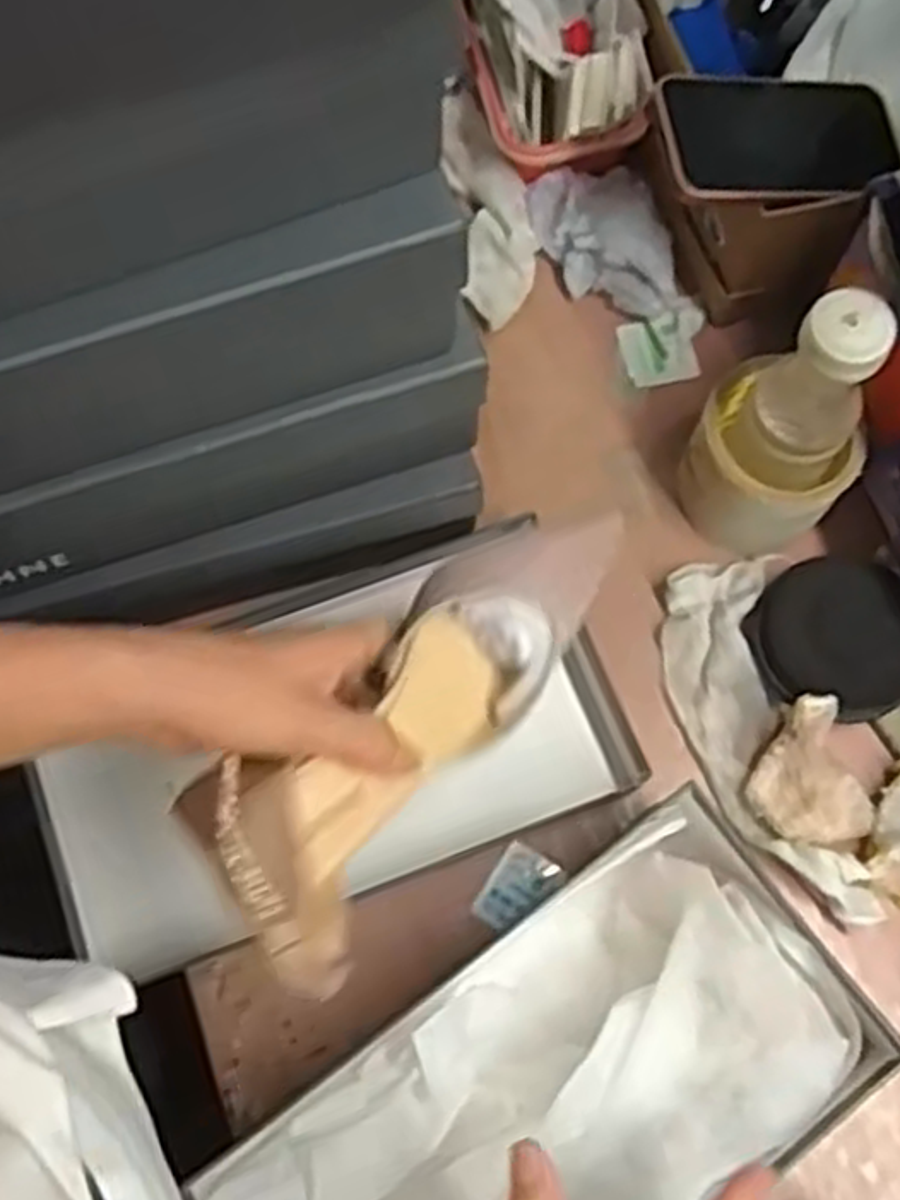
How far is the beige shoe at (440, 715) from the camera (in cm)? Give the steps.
Opposite edges: (609, 515), (287, 987)
Physical size across the view ≈ 24.6 cm
Size in the image = √((609 − 287)² + (987 − 515)²) = 571 px
Focal length ≈ 1160 px
Distance = focal length × physical size / size in the image = 1160 × 24.6 / 571 = 50.0 cm
